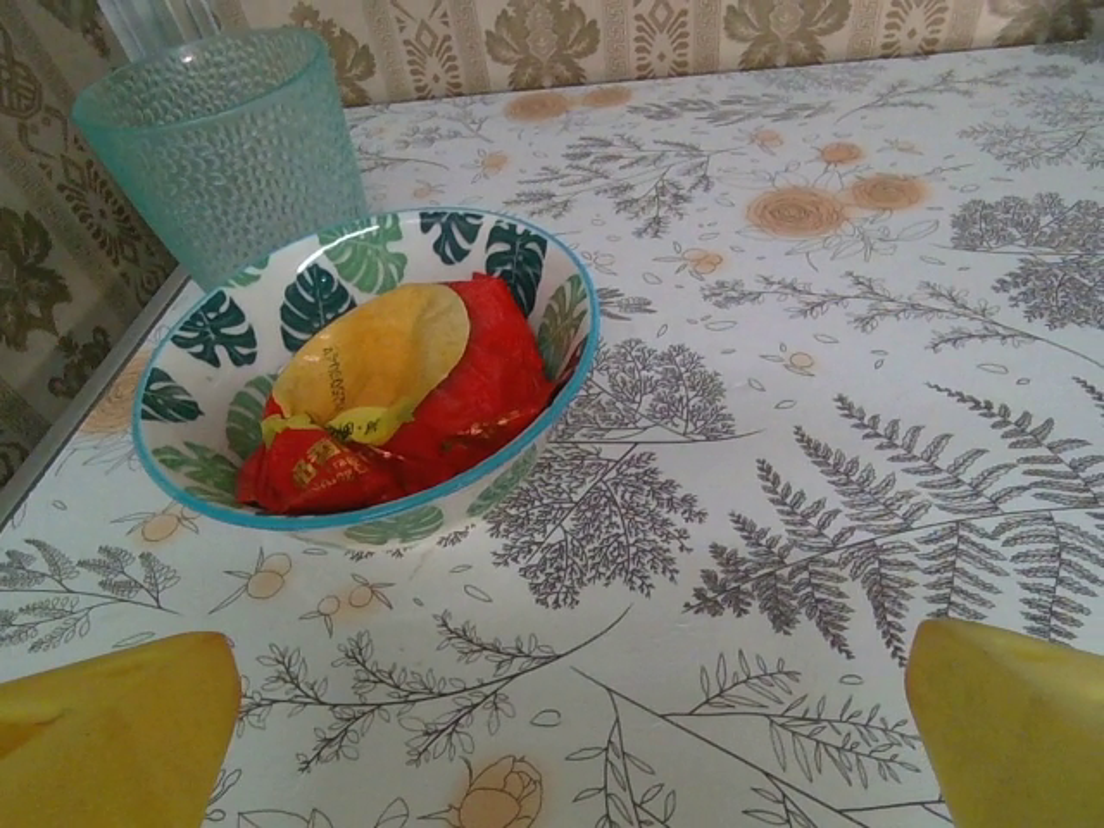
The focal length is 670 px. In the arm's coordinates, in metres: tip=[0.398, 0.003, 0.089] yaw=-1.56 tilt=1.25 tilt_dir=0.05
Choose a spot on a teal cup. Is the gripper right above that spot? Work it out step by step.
Teal cup: pixel (226, 145)
Where the gripper would land: (608, 812)
Gap right in the picture ≈ -0.095 m
Gap up in the picture ≈ 0.150 m
Picture right, in the arm's axes = (cos(yaw), sin(yaw)) = (cos(-1.56), sin(-1.56)) = (0.011, -1.000)
Picture up, in the arm's axes = (-sin(yaw), cos(yaw)) = (1.000, 0.011)
Move = gap right × picture right + gap up × picture up = -0.095 × (0.011, -1.000) + 0.150 × (1.000, 0.011) = (0.149, 0.097) m
Target = tip + move = (0.398, 0.003) + (0.149, 0.097) = (0.547, 0.100) m
Distance to move = √(0.149² + 0.097²) = 0.178 m
Lined up (within 0.02 m)? 0.178 ≥ 0.02, so no
